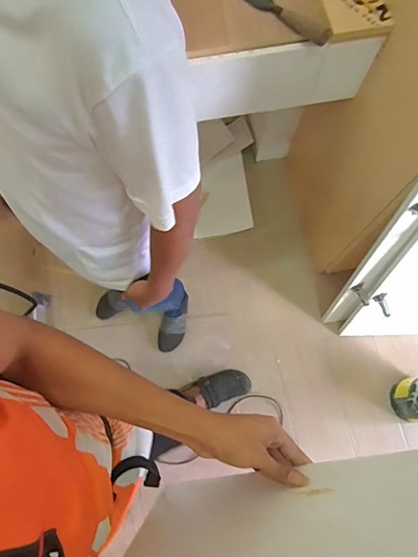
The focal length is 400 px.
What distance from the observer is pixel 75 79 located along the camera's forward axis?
1.203 ft

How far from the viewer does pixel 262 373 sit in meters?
1.55

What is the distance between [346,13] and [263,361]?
112.5cm

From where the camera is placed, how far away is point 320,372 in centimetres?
154.4

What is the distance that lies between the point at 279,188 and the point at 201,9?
87.6 centimetres

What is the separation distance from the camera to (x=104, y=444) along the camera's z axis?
1.545 ft

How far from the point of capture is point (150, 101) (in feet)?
1.29

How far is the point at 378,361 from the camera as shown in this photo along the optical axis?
159.5 cm

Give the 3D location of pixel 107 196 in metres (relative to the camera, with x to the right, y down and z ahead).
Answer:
(-0.150, -0.120, 0.582)

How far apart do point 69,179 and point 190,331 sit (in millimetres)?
1136

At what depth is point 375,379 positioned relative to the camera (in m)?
1.53

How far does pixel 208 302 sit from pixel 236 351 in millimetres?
233

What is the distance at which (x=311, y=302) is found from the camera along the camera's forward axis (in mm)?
1661

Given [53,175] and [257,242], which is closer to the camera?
[53,175]

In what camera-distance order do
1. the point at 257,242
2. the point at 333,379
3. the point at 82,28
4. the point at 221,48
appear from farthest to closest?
the point at 257,242, the point at 333,379, the point at 221,48, the point at 82,28

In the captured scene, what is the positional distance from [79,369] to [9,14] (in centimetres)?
34.2

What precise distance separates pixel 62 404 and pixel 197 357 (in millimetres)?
1188

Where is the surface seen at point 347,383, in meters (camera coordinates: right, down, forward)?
(0.517, 0.396, 1.512)

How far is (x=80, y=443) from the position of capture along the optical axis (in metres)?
0.42

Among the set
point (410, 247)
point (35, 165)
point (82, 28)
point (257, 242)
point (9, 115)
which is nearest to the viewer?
point (82, 28)

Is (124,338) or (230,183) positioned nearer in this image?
(124,338)

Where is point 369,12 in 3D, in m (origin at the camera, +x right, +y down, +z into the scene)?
(0.388, -0.645, 1.026)

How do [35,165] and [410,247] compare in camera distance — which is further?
[410,247]
